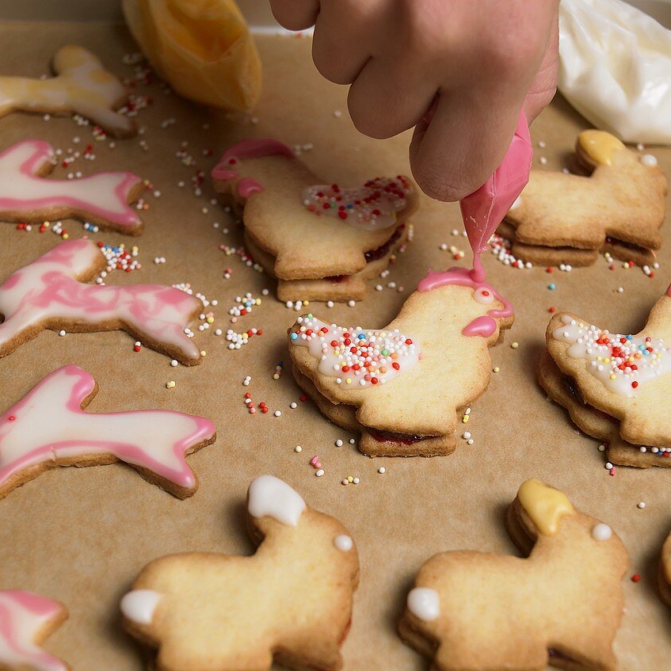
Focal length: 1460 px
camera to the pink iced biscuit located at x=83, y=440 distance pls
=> ~41.1 centimetres
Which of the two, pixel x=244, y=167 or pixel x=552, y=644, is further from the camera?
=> pixel x=244, y=167
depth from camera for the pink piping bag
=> ~42.0 centimetres
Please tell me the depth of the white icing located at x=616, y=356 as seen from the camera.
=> ~42.5 centimetres
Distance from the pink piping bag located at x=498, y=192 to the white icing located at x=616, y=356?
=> ~5.9 centimetres
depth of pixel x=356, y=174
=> ~48.9 centimetres
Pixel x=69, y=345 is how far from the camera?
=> ~43.9 centimetres
